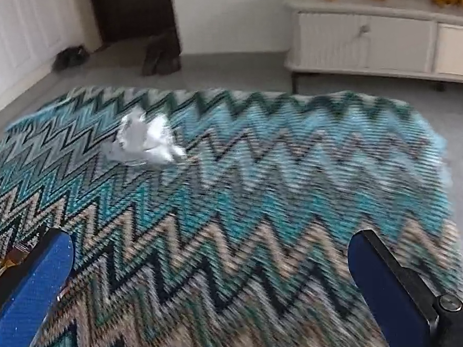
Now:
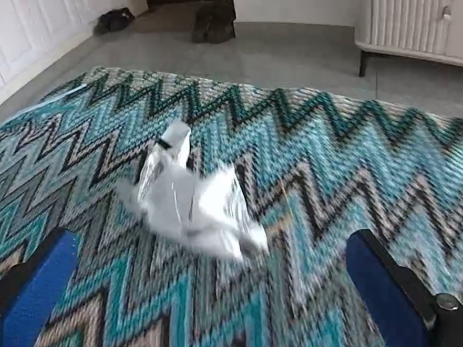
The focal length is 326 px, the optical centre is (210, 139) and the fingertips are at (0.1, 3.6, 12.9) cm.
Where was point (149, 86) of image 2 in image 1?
[115, 97]
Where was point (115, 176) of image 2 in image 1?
[97, 147]
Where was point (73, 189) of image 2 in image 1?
[69, 161]
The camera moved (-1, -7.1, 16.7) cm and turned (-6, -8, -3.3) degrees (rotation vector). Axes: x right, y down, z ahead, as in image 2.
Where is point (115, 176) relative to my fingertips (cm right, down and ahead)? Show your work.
Match in image 1: (97, 147)
Lens distortion: small
Without the rotation = (97, 147) rotated by (6, 8, 3.3) degrees = (146, 108)
Shift in y = 108 - 176 = -68 px
Pixels from centre = 108 - 139 = -31 px
Depth = (focal length × move down - pixels from centre × move ahead) / shift = (326 × (-7.1) - (-31) × 16.7) / (-68) = (-2314.6 - (-517.7)) / (-68) = -1796.9 / (-68) = 26.4 cm
Right of the camera ≈ -7.9 cm
Down from the camera ≈ 3.1 cm
Offset = (right, down, depth) - fingertips = (-7.9, 3.1, 26.4) - (0.1, 3.6, 12.9) = (-8.0, -0.5, 13.5) cm
Is that point where the fingertips would close? no
